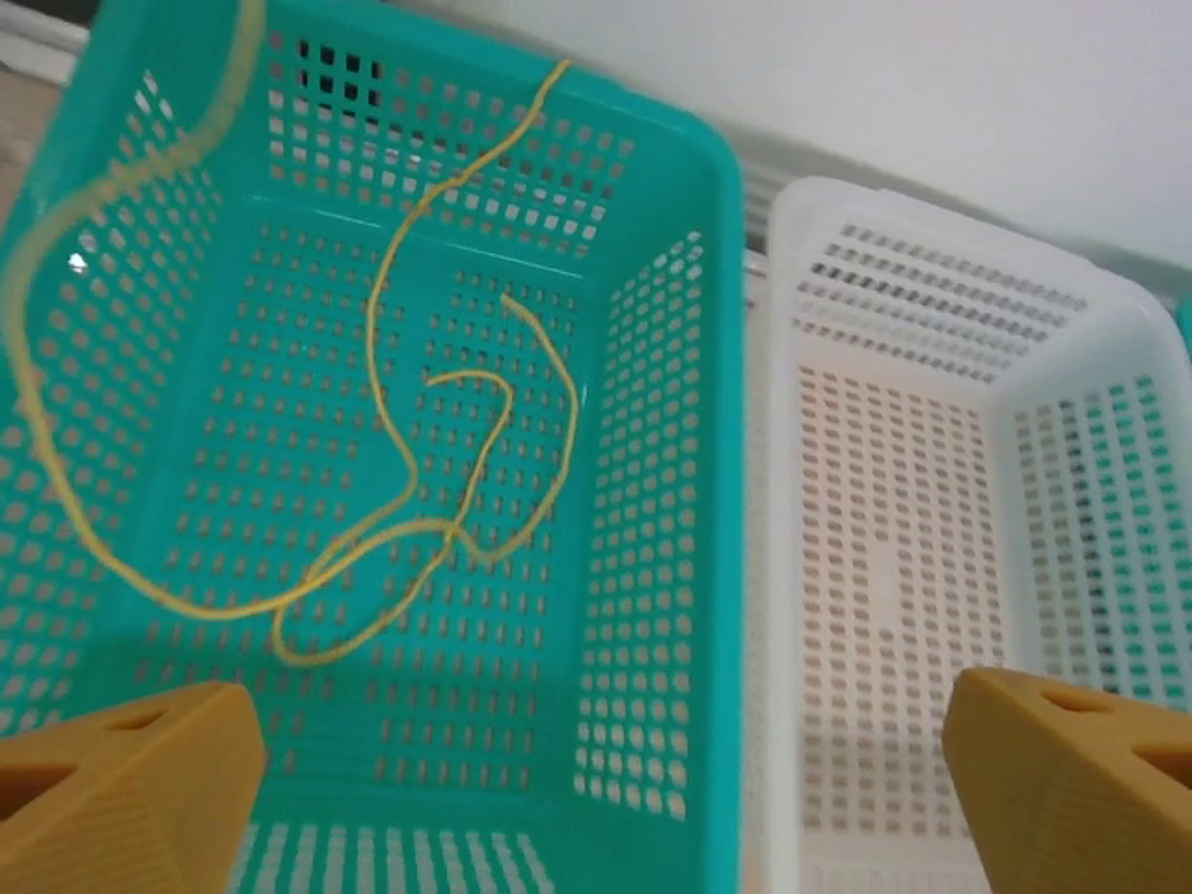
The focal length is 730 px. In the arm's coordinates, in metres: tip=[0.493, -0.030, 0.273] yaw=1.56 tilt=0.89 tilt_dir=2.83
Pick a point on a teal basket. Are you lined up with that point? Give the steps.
Teal basket: pixel (531, 736)
Spot straight below the gripper: (398, 722)
Offset right in the picture ≈ 0.059 m
Offset up in the picture ≈ -0.005 m
Picture right, in the arm's axes = (cos(yaw), sin(yaw)) = (cos(1.56), sin(1.56)) = (0.011, 1.000)
Picture up, in the arm's axes = (-sin(yaw), cos(yaw)) = (-1.000, 0.011)
Move = offset right · picture right + offset up · picture up = 0.059 · (0.011, 1.000) + (-0.005) · (-1.000, 0.011) = (0.006, 0.059) m
New position = tip + move = (0.493, -0.030) + (0.006, 0.059) = (0.499, 0.029) m
Distance to move = √(0.006² + 0.059²) = 0.059 m
Lined up (within 0.02 m)? 0.059 ≥ 0.02, so no
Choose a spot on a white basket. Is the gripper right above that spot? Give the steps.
White basket: pixel (975, 492)
Spot straight below the gripper: (398, 722)
Offset right in the picture ≈ 0.338 m
Offset up in the picture ≈ 0.136 m
Picture right, in the arm's axes = (cos(yaw), sin(yaw)) = (cos(1.56), sin(1.56)) = (0.011, 1.000)
Picture up, in the arm's axes = (-sin(yaw), cos(yaw)) = (-1.000, 0.011)
Move = offset right · picture right + offset up · picture up = 0.338 · (0.011, 1.000) + 0.136 · (-1.000, 0.011) = (-0.132, 0.339) m
New position = tip + move = (0.493, -0.030) + (-0.132, 0.339) = (0.361, 0.309) m
Distance to move = √((-0.132)² + 0.339²) = 0.364 m
Lined up (within 0.02 m)? 0.364 ≥ 0.02, so no
